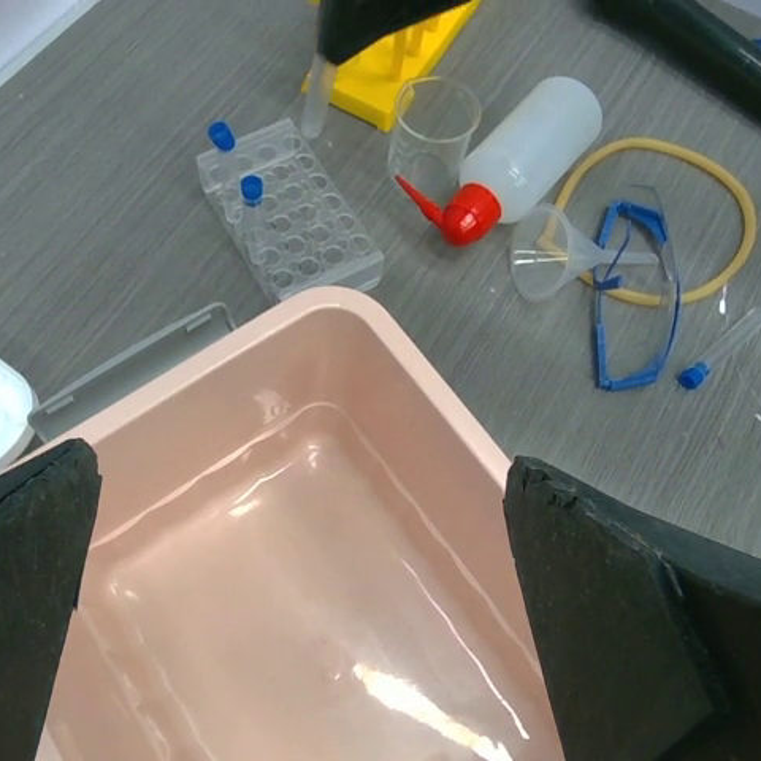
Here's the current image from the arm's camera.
In the camera's view, which direction should the gripper travel to reach the blue cap @ x=222, y=138, left or right? -> Left.
Reading this image like a line of English text, which would you reach first, the blue cap @ x=222, y=138 or the squeeze bottle @ x=539, y=138? -> The blue cap.
In which direction, left or right, would the squeeze bottle @ x=539, y=138 travel across the frame if it were brought toward the middle? -> Left.
